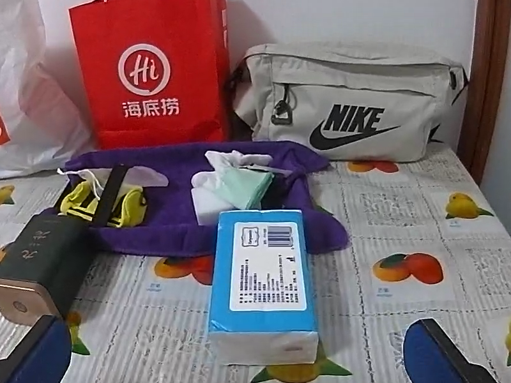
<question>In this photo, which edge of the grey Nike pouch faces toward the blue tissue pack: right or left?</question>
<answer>Left.</answer>
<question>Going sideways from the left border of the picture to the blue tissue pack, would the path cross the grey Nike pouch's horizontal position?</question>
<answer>No.</answer>
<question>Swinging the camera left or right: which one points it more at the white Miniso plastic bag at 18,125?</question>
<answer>Left.</answer>
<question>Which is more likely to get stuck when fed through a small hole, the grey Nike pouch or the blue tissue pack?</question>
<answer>The grey Nike pouch.</answer>
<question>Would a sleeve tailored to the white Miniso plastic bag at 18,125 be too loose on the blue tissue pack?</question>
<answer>Yes.</answer>
